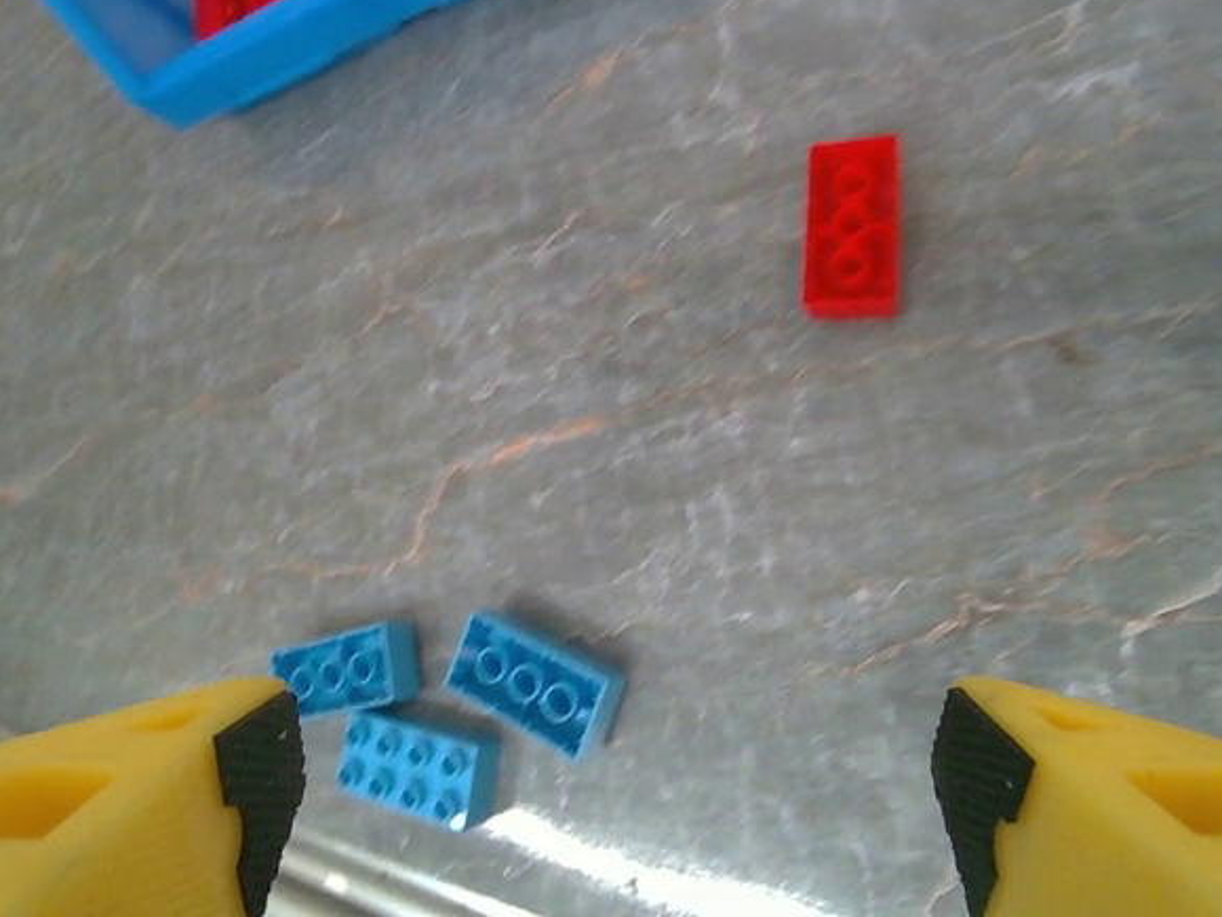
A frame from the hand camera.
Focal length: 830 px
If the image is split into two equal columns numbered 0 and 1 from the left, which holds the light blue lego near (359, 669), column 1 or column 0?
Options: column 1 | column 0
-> column 0
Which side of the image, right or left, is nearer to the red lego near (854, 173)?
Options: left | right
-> right
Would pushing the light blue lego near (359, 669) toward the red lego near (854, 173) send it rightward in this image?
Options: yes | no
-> yes
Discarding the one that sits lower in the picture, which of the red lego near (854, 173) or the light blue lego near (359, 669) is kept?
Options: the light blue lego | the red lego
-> the red lego
